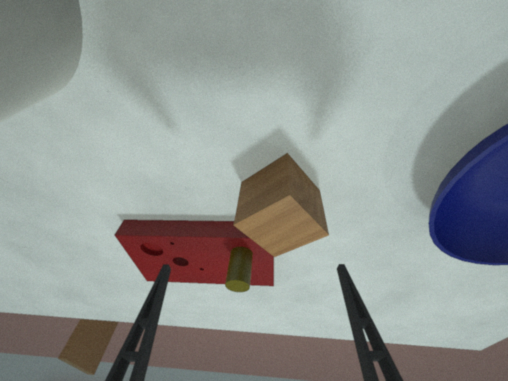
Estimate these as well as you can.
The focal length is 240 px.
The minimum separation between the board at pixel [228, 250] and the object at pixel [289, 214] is 1cm.
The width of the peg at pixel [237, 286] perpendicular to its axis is 2cm.
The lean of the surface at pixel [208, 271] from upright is 90 degrees.
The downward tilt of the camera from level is 48 degrees.
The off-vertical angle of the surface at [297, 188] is 0 degrees.
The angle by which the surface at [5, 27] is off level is 90 degrees.
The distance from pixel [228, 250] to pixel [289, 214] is 9cm.
